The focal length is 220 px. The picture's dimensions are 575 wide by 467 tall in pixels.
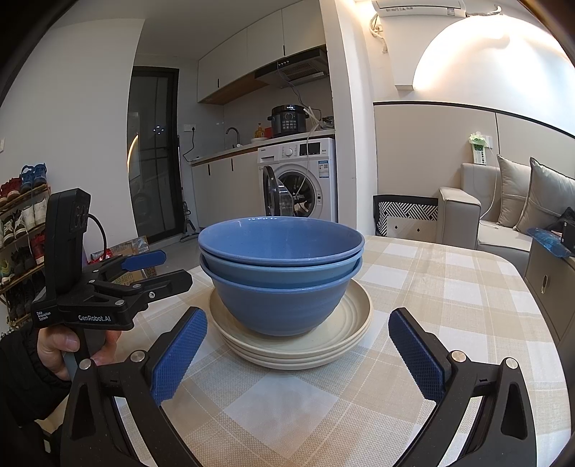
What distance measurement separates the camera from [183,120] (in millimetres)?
1999

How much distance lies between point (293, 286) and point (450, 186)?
67.57 inches

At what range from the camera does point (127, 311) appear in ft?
0.345

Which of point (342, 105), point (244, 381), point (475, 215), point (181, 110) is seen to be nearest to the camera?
point (244, 381)

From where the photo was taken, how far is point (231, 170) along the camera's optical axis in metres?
1.903

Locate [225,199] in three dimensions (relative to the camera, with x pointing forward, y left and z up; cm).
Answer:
(207.1, 72.1, 49.0)

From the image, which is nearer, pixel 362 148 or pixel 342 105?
pixel 342 105

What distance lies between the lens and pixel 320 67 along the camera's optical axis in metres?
1.449

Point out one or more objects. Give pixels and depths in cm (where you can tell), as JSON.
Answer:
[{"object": "range hood", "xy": [295, 70], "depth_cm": 151.4}, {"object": "shoe rack", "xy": [24, 196]}, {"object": "checked cloth", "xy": [449, 287], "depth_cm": 31.4}, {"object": "black pressure cooker", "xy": [288, 120], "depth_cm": 142.7}, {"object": "sink tap", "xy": [238, 137], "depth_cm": 237.2}, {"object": "washing machine", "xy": [298, 179], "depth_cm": 142.7}]

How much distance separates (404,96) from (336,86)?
68.8 centimetres

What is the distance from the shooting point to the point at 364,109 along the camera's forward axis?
128.8cm

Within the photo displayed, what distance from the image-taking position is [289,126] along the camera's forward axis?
144.3 cm

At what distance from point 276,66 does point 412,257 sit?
1.950 metres

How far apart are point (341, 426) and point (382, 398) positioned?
1.84 inches

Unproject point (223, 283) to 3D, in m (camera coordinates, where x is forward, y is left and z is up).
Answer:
(0.167, 0.059, -0.028)

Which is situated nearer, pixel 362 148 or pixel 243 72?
pixel 362 148

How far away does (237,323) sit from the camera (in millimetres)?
241

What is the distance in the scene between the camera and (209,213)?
2.311 meters
